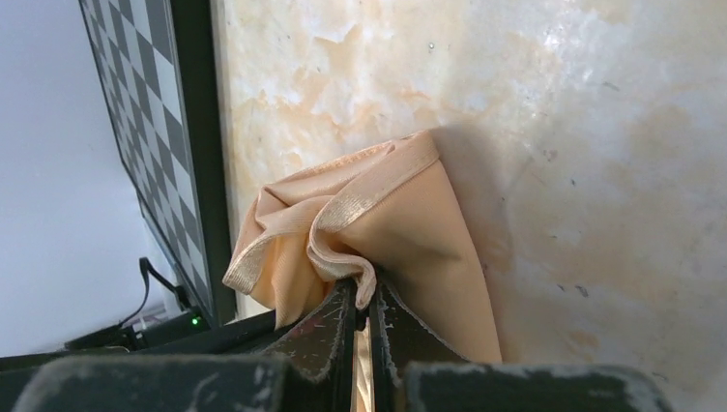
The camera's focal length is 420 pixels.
[request] How far does the surface at 104,335 lie from the point of view of this shot in cm?
[reply] about 41.3cm
[request] How far is the surface at 361,328 from where the picture was taken in cm?
[reply] about 11.6cm
[request] need distance the surface at 104,335 to the surface at 593,341
Give it in cm.
[reply] about 45.3cm
[request] From where this photo was taken, how far away is the surface at 225,51 in cm?
[reply] about 22.1cm
